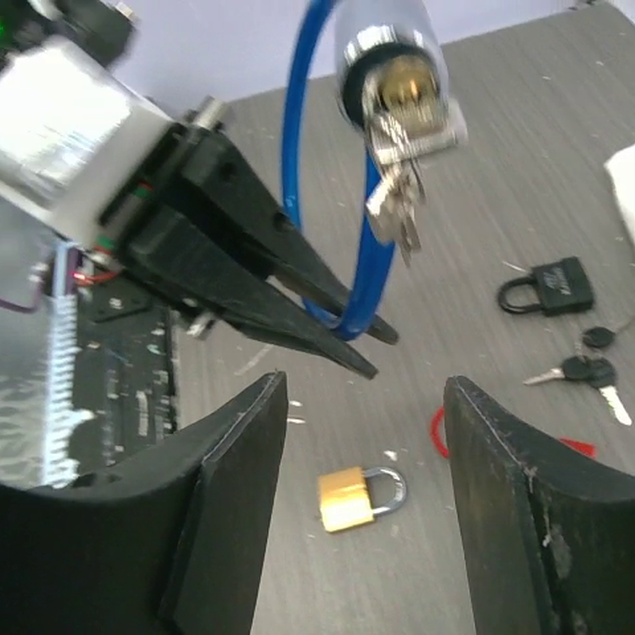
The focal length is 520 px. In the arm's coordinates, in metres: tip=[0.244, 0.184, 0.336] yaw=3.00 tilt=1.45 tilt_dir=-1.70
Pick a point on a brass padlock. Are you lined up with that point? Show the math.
Brass padlock: pixel (348, 508)
Where the gripper would land, going straight down: (401, 564)
Error right in the picture ≈ -0.042 m
Error up in the picture ≈ 0.041 m
Picture right, in the arm's axes = (cos(yaw), sin(yaw)) = (cos(3.00), sin(3.00)) = (-0.990, 0.141)
Picture up, in the arm's axes = (-sin(yaw), cos(yaw)) = (-0.141, -0.990)
Move = error right * picture right + error up * picture up = -0.042 * (-0.990, 0.141) + 0.041 * (-0.141, -0.990) = (0.036, -0.047) m
New position = tip + move = (0.244, 0.184) + (0.036, -0.047) = (0.280, 0.137) m
Length of the move = sqrt(0.036^2 + (-0.047)^2) = 0.059 m
Lined up (within 0.02 m)? 0.059 >= 0.02, so no
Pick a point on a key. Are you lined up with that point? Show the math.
Key: pixel (601, 380)
Where the gripper would land, going straight down: (401, 564)
Error right in the picture ≈ 0.187 m
Error up in the picture ≈ 0.149 m
Picture right, in the arm's axes = (cos(yaw), sin(yaw)) = (cos(3.00), sin(3.00)) = (-0.990, 0.141)
Picture up, in the arm's axes = (-sin(yaw), cos(yaw)) = (-0.141, -0.990)
Move = error right * picture right + error up * picture up = 0.187 * (-0.990, 0.141) + 0.149 * (-0.141, -0.990) = (-0.206, -0.121) m
New position = tip + move = (0.244, 0.184) + (-0.206, -0.121) = (0.038, 0.063) m
Length of the move = sqrt((-0.206)^2 + (-0.121)^2) = 0.239 m
Lined up (within 0.02 m)? 0.239 >= 0.02, so no
